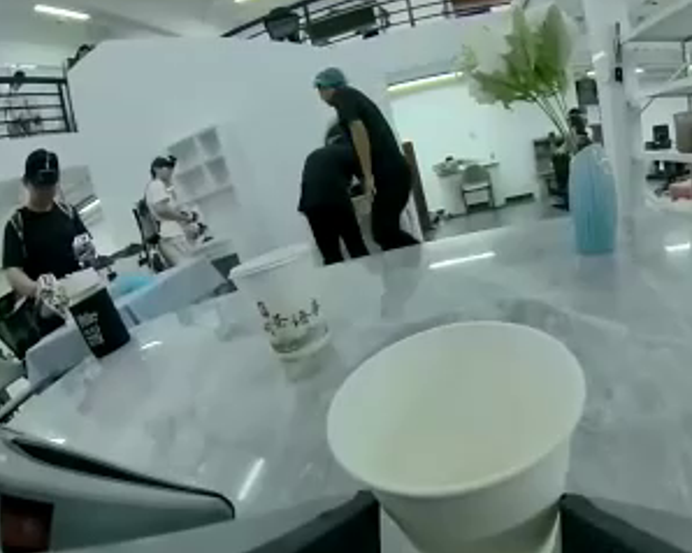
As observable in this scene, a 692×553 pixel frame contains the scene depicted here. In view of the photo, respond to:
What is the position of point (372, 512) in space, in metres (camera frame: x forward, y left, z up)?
(0.083, -0.004, -0.063)

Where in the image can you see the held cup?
[456,437]

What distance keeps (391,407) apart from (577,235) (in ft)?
1.20

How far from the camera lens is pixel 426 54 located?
4.46m

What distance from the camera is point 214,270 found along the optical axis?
1955 mm

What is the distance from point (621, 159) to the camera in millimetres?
2103

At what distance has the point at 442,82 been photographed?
5.00 meters

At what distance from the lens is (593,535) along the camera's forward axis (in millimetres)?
51

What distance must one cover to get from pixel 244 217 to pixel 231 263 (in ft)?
1.69

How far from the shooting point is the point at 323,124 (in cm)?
362.5

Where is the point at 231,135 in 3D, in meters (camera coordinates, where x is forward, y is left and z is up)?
(3.792, 1.244, 1.468)

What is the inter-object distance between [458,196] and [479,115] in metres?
1.31

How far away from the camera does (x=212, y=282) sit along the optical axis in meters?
1.89

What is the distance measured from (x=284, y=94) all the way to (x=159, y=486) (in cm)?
405.3

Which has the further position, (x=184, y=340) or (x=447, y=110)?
(x=447, y=110)

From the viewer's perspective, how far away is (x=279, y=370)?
12.62 inches

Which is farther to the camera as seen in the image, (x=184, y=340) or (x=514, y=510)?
(x=184, y=340)

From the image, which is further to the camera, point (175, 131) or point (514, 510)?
point (175, 131)
